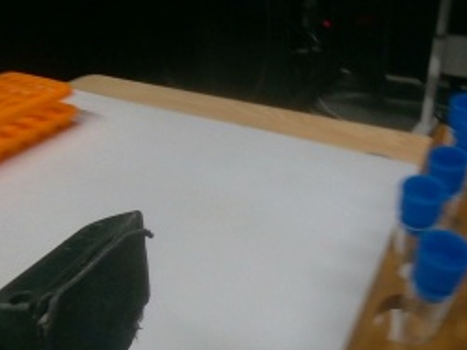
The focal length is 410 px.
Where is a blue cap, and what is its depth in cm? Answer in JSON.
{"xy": [445, 252], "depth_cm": 12.6}
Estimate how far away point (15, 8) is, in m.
1.16
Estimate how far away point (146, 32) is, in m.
1.54
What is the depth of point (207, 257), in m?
0.30
